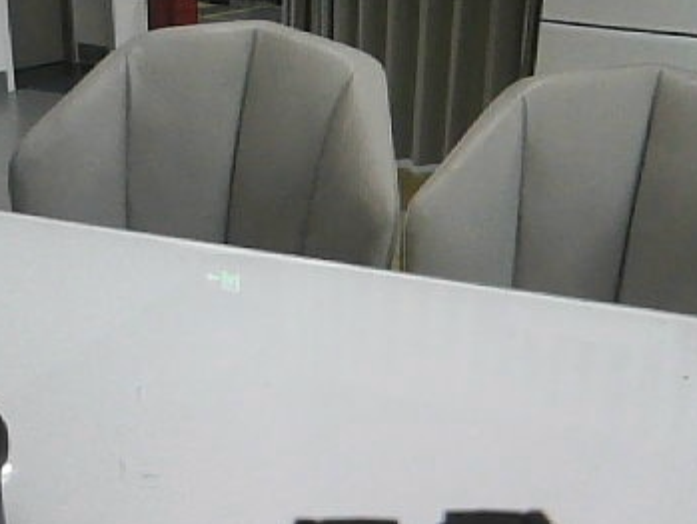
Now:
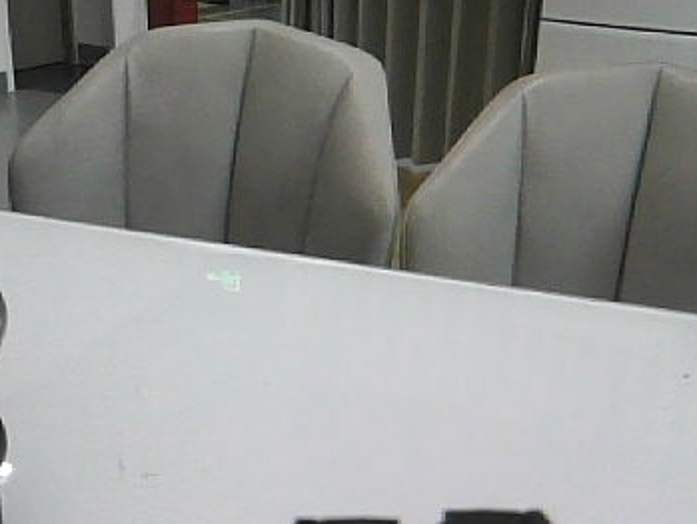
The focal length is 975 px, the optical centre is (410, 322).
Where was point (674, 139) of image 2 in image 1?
[673, 140]
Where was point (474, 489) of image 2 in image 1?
[473, 490]
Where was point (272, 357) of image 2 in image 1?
[272, 357]
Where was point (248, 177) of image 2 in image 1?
[248, 177]
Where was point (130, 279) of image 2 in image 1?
[131, 279]
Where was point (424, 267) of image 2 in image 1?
[424, 268]
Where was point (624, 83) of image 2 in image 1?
[623, 84]
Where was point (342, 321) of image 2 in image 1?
[342, 322]
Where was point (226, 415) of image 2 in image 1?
[226, 415]
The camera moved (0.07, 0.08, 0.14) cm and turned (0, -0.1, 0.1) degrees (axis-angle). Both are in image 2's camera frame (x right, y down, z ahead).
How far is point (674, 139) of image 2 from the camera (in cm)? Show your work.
Same point in image 1: (673, 140)
Lens distortion: small
Corrected for the turn = (673, 140) rotated by (0, 0.1, -0.1) degrees = (675, 139)
Disparity in x = 675 - 674 = 1 px, too small to triangulate
Depth by eye ≈ 113.1 cm
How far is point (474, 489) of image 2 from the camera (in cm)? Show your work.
Same point in image 1: (473, 490)
Lens distortion: small
Corrected for the turn = (473, 490) rotated by (0, 0.1, -0.1) degrees = (475, 490)
Disparity in x = 475 - 474 = 1 px, too small to triangulate
Depth by eye ≈ 59.1 cm
